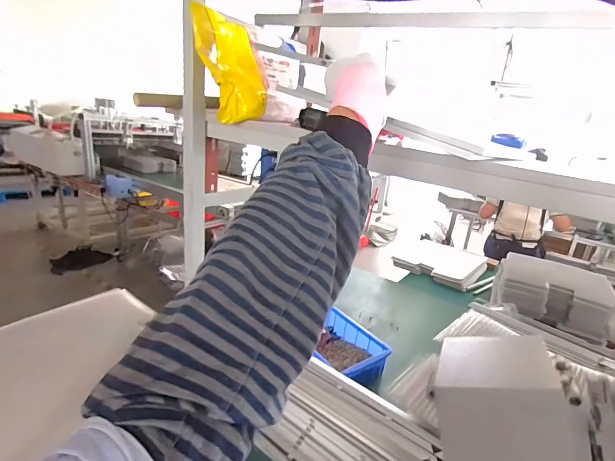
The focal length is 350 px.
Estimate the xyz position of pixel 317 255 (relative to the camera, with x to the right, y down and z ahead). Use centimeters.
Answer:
(0.8, 1.9, 25.5)

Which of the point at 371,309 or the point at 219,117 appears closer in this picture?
the point at 219,117

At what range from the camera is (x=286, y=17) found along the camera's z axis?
87.0cm

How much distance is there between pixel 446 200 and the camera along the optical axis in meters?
2.736

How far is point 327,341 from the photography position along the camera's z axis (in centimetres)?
90.0

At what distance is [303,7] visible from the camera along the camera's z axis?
0.913 m

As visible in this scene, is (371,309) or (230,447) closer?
(230,447)

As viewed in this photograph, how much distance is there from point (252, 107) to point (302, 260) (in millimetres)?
484

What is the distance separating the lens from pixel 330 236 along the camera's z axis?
26.3 cm

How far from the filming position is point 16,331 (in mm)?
703

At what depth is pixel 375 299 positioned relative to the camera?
1.242 metres

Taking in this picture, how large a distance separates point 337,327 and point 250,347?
0.796 meters

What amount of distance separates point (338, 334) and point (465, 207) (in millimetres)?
2039

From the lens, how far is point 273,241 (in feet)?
0.821

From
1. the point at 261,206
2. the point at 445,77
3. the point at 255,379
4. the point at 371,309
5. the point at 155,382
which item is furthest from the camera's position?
the point at 445,77

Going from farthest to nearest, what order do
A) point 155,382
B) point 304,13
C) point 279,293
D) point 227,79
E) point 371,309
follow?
point 371,309 → point 304,13 → point 227,79 → point 279,293 → point 155,382

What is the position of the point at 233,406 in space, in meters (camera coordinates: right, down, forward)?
(-0.038, 0.092, 0.186)

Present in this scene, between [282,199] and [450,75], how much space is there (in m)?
2.424

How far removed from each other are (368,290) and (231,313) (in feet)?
3.754

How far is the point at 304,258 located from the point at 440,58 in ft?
8.523

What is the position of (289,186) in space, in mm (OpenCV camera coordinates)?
(-13, -34, 281)

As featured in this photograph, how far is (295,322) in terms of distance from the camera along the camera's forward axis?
0.236 metres

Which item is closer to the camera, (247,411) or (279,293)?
(247,411)
